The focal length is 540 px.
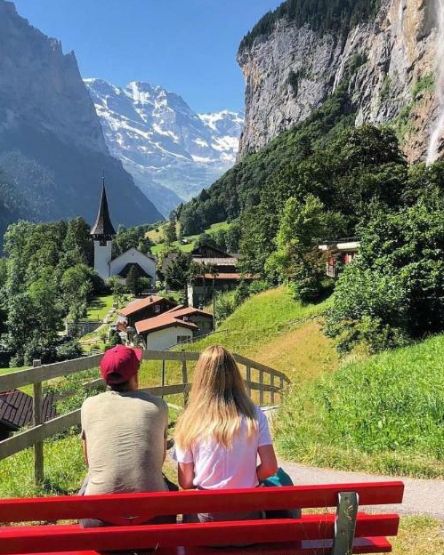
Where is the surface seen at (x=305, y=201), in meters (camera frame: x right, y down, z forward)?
(8.11, -7.46, 53.19)

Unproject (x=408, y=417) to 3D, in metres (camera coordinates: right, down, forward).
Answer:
(2.63, 1.97, 8.03)

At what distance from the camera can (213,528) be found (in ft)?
10.5

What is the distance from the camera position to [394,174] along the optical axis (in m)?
56.4

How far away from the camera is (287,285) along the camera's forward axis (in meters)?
42.1

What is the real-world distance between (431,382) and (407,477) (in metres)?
3.45

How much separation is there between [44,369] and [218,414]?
2.43 meters

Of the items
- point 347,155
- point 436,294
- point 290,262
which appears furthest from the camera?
point 347,155

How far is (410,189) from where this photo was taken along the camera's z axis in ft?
182

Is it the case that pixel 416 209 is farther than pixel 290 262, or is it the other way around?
pixel 290 262

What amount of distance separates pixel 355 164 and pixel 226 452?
60.8m

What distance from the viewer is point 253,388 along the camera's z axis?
1464 centimetres

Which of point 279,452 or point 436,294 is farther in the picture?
point 436,294

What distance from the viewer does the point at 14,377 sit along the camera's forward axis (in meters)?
5.19

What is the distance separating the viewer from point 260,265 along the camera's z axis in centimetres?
5832

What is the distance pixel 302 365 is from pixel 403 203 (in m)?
34.9

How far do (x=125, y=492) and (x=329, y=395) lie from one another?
7393 millimetres

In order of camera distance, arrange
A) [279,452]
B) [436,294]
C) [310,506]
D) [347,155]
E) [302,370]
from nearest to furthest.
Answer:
[310,506] < [279,452] < [436,294] < [302,370] < [347,155]

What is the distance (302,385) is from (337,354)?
7453 mm

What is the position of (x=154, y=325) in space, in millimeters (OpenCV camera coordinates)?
(-6276, 4442, 50101)

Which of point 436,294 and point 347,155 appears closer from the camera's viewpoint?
point 436,294

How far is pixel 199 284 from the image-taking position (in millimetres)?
79067

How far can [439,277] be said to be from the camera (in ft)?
60.7
